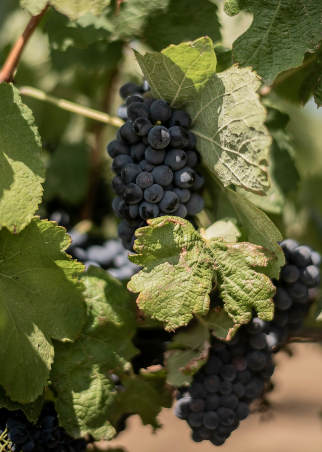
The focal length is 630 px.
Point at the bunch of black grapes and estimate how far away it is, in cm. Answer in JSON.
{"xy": [248, 355], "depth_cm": 42.8}
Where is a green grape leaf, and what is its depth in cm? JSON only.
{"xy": [95, 357], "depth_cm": 41.4}
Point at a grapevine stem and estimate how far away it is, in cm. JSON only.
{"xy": [71, 106], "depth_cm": 47.7}
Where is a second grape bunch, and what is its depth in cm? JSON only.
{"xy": [152, 163], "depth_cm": 38.7}
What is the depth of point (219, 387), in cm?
42.7
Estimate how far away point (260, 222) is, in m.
0.385
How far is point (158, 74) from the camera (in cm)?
37.8
